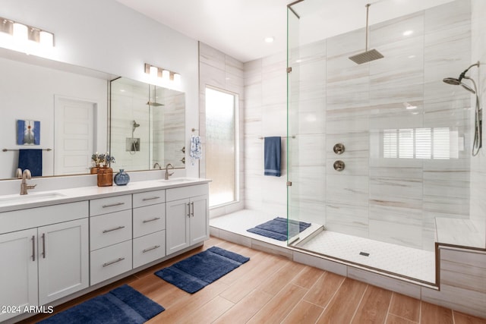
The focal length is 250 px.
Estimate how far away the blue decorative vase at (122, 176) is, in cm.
242.8
